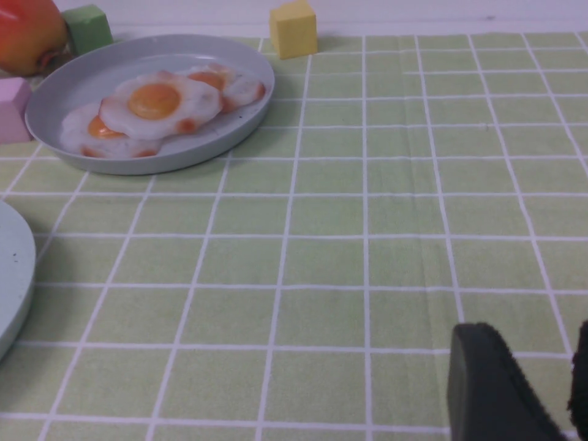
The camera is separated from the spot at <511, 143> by 38.1 cm.
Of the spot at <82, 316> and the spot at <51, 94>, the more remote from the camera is the spot at <51, 94>.
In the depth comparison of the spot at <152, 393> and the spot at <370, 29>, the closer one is the spot at <152, 393>.
